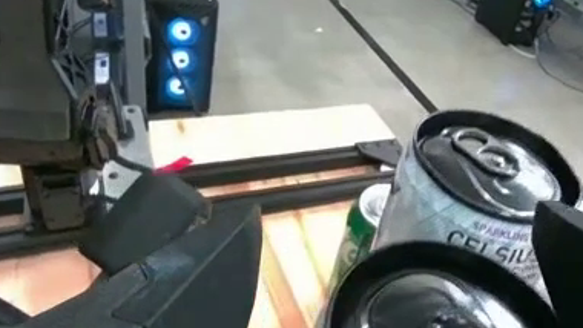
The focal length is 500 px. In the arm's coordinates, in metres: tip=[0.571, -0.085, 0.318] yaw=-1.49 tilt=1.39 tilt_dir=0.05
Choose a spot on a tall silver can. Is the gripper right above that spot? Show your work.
Tall silver can: at (434, 322)
Going straight down, the gripper lands at: (399, 264)
Gap right in the image ≈ 0.007 m
Gap up in the image ≈ -0.014 m
Image right, in the arm's axes = (cos(yaw), sin(yaw)) = (cos(-1.49), sin(-1.49)) = (0.081, -0.997)
Image up, in the arm's axes = (-sin(yaw), cos(yaw)) = (0.997, 0.081)
Move = gap right × image right + gap up × image up = 0.007 × (0.081, -0.997) + (-0.014) × (0.997, 0.081) = (-0.013, -0.008) m
New position = tip + move = (0.571, -0.085) + (-0.013, -0.008) = (0.558, -0.093) m
Length of the move = √((-0.013)² + (-0.008)²) = 0.015 m
Lined up (within 0.02 m)? 0.015 < 0.02, so yes
